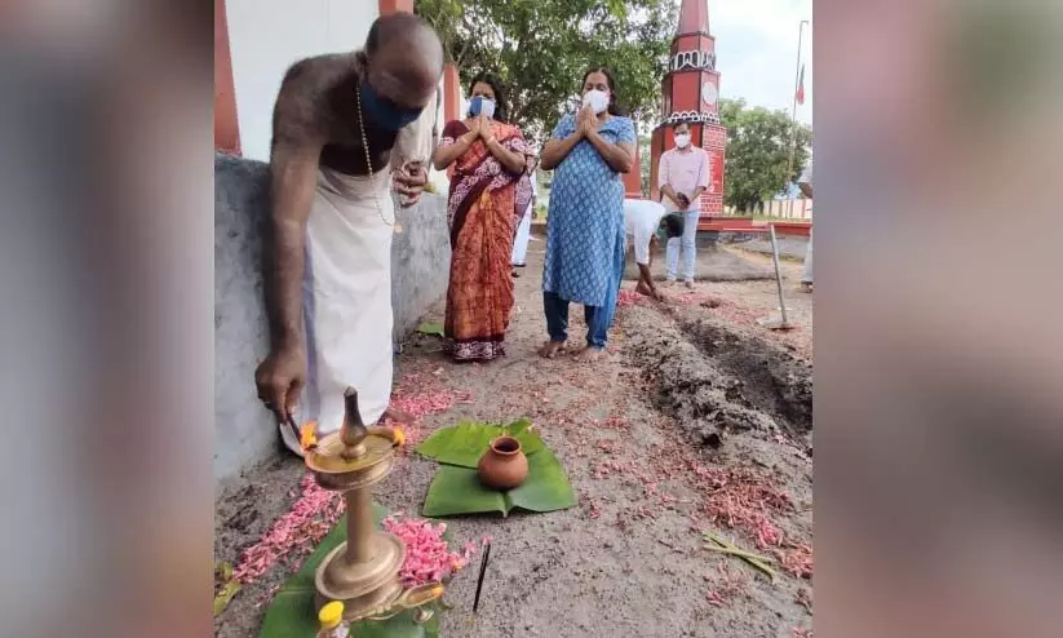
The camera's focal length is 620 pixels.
Of the standing man with mask seen at [341, 218] and the brass oil lamp, the camera is farther from the standing man with mask.
